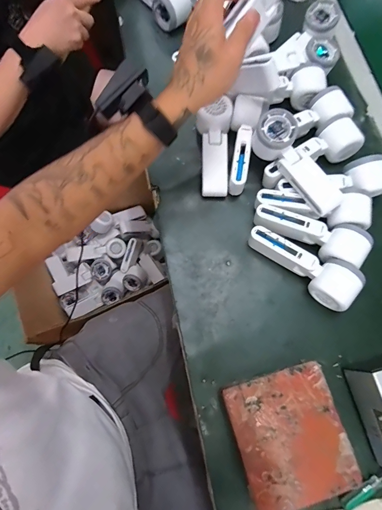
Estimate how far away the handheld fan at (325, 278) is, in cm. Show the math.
Edges: (251, 230), (357, 296)
Physical size ~ 18.4 cm
Size in the image = sqrt((357 - 251)**2 + (296 - 230)**2) = 125 px
Focal length ~ 310 px
Depth = focal length * physical size / size in the image = 310 * 18.4 / 125 = 45.6 cm
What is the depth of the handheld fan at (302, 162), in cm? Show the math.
Edges: (260, 120), (341, 200)
Physical size ~ 16.7 cm
Size in the image = sqrt((341 - 260)**2 + (200 - 120)**2) = 114 px
Depth = focal length * physical size / size in the image = 310 * 16.7 / 114 = 45.4 cm
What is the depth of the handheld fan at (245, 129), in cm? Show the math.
Edges: (260, 97), (230, 195)
Physical size ~ 16.7 cm
Size in the image = sqrt((260 - 230)**2 + (195 - 97)**2) = 102 px
Depth = focal length * physical size / size in the image = 310 * 16.7 / 102 = 50.8 cm
